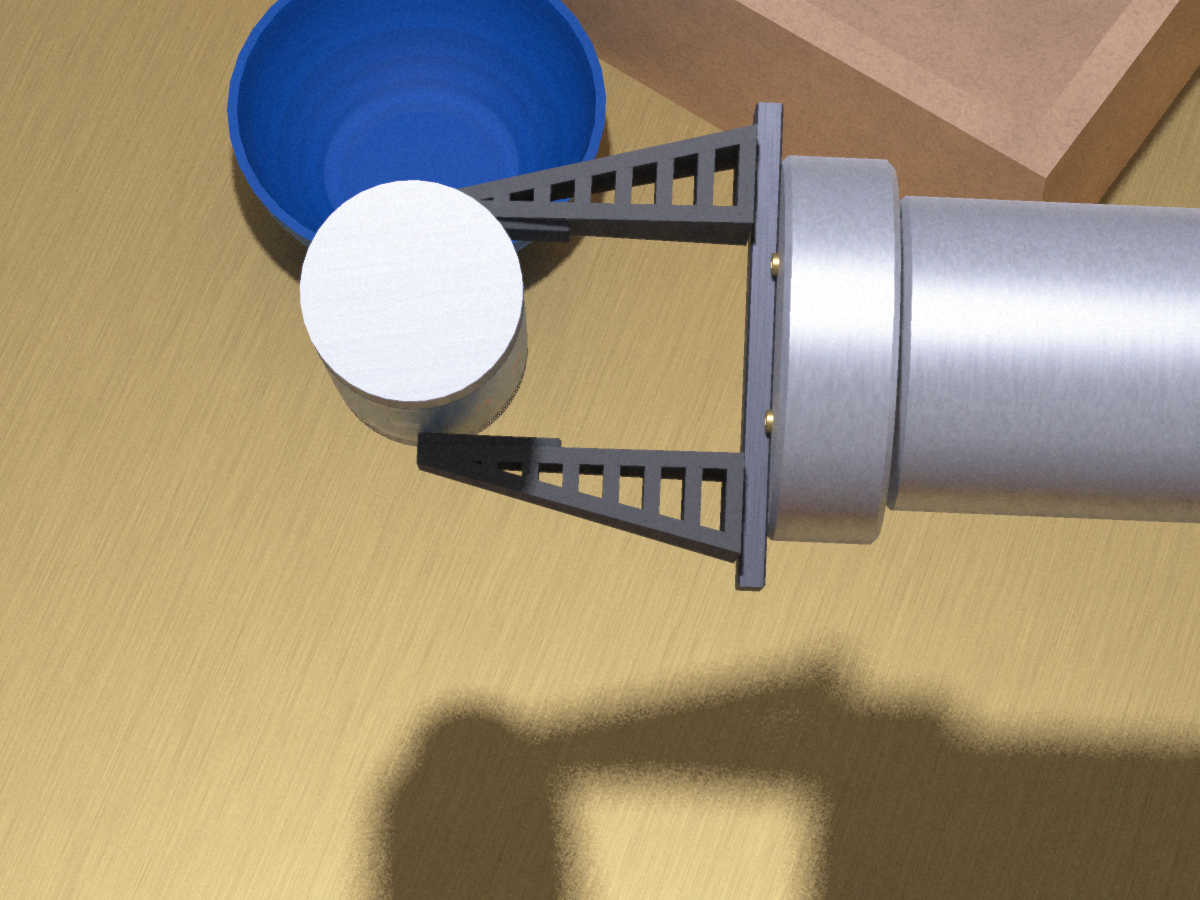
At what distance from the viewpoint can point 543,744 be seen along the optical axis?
1.154 m

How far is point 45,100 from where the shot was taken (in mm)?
1256

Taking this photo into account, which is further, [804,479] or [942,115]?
[942,115]

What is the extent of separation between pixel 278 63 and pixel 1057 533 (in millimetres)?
280

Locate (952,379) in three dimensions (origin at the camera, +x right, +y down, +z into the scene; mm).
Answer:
(74, -15, 831)

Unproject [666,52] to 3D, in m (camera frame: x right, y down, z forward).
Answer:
(0.021, -0.123, 1.234)

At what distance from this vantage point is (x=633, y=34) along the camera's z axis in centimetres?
123.8

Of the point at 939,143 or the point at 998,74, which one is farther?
the point at 998,74

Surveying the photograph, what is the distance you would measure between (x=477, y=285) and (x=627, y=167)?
0.071 m

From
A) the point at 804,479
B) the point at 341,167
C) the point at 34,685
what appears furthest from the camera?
the point at 341,167

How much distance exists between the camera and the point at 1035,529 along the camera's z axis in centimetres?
118.6

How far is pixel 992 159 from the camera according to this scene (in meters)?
1.165

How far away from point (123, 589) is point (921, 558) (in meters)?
0.237

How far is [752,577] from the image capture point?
0.852 m

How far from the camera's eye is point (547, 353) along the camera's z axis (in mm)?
1214

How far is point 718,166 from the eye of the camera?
2.877 feet

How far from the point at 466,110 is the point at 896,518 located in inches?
7.57

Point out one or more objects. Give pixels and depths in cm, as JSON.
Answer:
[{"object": "bottle", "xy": [417, 310], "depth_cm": 79.5}]
